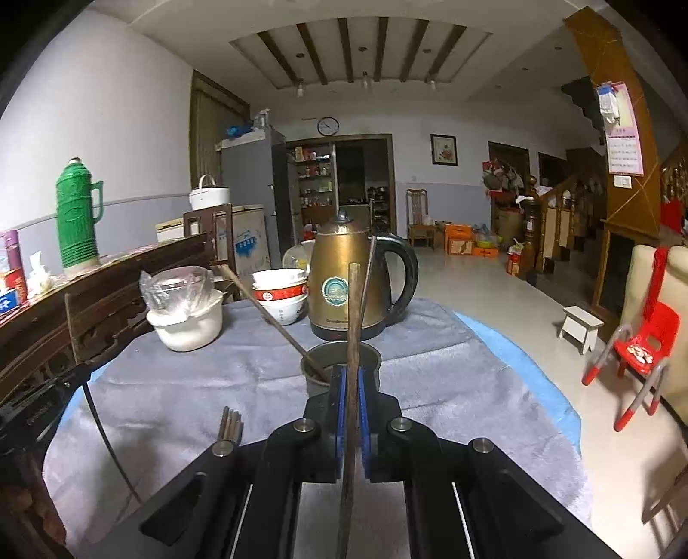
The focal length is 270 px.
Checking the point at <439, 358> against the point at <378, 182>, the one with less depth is the point at <439, 358>.
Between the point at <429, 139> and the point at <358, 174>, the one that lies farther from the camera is the point at <358, 174>.
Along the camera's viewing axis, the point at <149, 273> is sixty centimetres out.
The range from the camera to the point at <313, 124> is three hundred eighty-three centimetres.
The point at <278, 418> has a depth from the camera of thirty-one centimetres.
